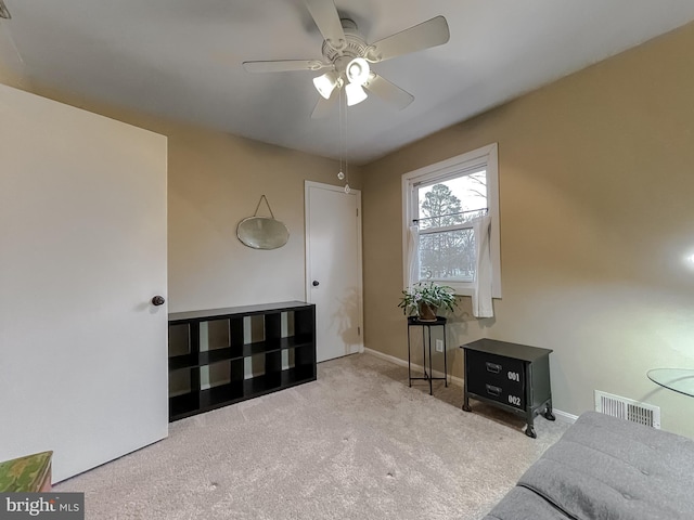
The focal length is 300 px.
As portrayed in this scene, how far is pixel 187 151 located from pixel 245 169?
55 centimetres

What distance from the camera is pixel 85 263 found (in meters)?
1.72

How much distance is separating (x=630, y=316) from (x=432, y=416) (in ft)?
4.85

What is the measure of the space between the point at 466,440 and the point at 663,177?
6.63ft

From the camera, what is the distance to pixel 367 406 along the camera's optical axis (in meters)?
2.45

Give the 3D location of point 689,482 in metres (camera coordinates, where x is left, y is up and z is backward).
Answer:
(-1.08, -0.70, -0.94)

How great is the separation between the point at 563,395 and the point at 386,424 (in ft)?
4.35

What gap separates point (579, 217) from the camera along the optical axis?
2102 millimetres

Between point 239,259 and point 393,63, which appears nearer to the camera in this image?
point 393,63

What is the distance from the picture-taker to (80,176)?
1718mm

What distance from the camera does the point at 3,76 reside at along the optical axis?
2.00m

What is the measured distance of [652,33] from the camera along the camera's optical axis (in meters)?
1.75

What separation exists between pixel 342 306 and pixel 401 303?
2.90ft

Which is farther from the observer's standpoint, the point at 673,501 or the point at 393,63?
the point at 393,63

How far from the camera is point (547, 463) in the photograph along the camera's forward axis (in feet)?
3.54

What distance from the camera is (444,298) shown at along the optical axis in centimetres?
273

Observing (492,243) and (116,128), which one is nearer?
(116,128)

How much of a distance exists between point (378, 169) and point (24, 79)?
3.16 metres

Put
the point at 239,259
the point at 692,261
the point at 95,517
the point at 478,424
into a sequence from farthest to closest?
the point at 239,259 > the point at 478,424 > the point at 692,261 > the point at 95,517

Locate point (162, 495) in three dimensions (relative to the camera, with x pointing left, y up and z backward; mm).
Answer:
(946, -1207, -1522)

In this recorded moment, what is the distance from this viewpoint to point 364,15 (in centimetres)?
161

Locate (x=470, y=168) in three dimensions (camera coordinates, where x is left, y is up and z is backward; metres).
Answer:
(-1.17, 0.87, -2.82)

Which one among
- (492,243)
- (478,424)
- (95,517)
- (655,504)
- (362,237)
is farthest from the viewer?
(362,237)
